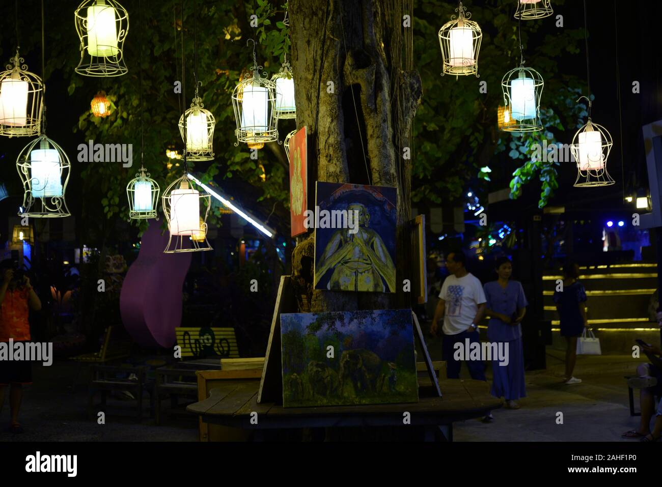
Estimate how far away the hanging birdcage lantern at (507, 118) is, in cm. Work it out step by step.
Edge pixels: (506, 106), (506, 130)
Real size ≈ 31.2 cm
Size in pixels = 130 - 106 = 24 px
Focal length ≈ 780 px
Depth = focal length * real size / size in pixels = 780 * 31.2 / 24 = 1014.0 cm
